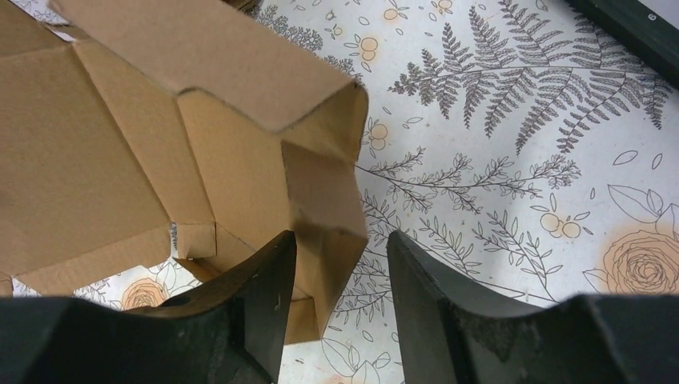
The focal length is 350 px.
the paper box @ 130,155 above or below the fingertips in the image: Above
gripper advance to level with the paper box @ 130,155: 0.026 m
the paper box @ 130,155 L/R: Left
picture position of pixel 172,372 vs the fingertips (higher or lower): Lower
